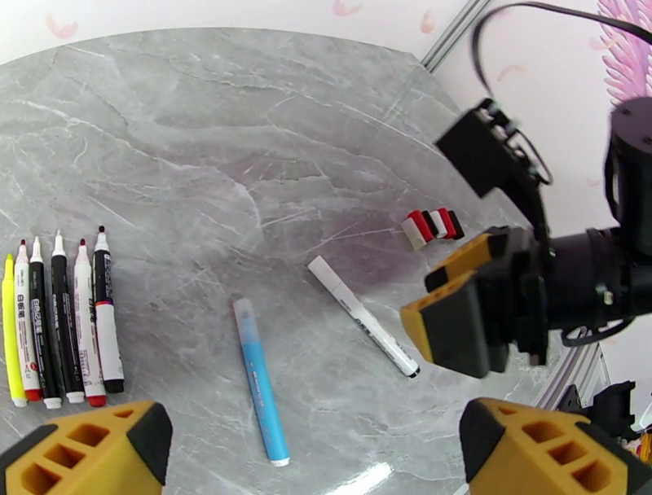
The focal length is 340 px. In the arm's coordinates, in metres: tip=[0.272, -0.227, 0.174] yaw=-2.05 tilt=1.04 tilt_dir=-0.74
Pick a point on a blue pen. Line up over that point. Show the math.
Blue pen: pixel (252, 348)
Going straight down, the gripper lands at: (229, 423)
Gap right in the picture: about 0.012 m
Gap up in the picture: about 0.059 m
Picture right, in the arm's axes = (cos(yaw), sin(yaw)) = (cos(-2.05), sin(-2.05)) = (-0.461, -0.887)
Picture up, in the arm's axes = (-sin(yaw), cos(yaw)) = (0.887, -0.461)
Move = gap right * picture right + gap up * picture up = 0.012 * (-0.461, -0.887) + 0.059 * (0.887, -0.461) = (0.047, -0.038) m
Goal = tip + move = (0.272, -0.227) + (0.047, -0.038) = (0.319, -0.265) m
Length of the move = sqrt(0.047^2 + (-0.038)^2) = 0.060 m
Already lined up (within 0.02 m)? 0.060 >= 0.02, so no
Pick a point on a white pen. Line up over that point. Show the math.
White pen: pixel (85, 306)
Going straight down, the gripper lands at: (229, 423)
Gap right in the picture: about -0.120 m
Gap up in the picture: about 0.065 m
Picture right, in the arm's axes = (cos(yaw), sin(yaw)) = (cos(-2.05), sin(-2.05)) = (-0.461, -0.887)
Picture up, in the arm's axes = (-sin(yaw), cos(yaw)) = (0.887, -0.461)
Move = gap right * picture right + gap up * picture up = -0.120 * (-0.461, -0.887) + 0.065 * (0.887, -0.461) = (0.113, 0.076) m
Goal = tip + move = (0.272, -0.227) + (0.113, 0.076) = (0.385, -0.151) m
Length of the move = sqrt(0.113^2 + 0.076^2) = 0.136 m
Already lined up (within 0.02 m)? 0.136 >= 0.02, so no
